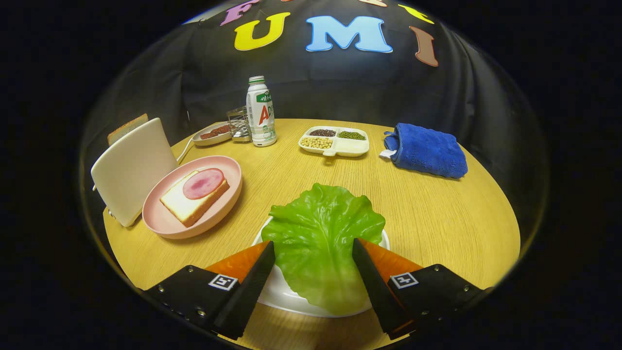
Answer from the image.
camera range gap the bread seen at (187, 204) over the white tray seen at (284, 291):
2.6 inches
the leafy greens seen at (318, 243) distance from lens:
5.7 inches
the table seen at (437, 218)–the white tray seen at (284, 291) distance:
9.3 inches
